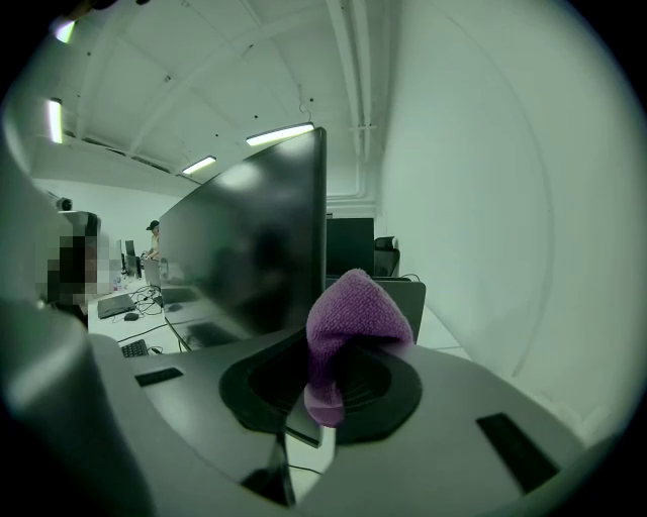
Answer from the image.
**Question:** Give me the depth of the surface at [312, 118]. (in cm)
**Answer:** ~223.9 centimetres

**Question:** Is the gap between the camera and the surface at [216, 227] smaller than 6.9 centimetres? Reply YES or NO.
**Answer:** NO

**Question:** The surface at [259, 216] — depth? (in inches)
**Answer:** ~4.8 inches

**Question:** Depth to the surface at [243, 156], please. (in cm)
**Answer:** ~323.9 centimetres

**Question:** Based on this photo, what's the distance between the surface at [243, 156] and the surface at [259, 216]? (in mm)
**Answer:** ~4439 millimetres

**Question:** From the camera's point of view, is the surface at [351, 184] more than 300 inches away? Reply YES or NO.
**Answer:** NO

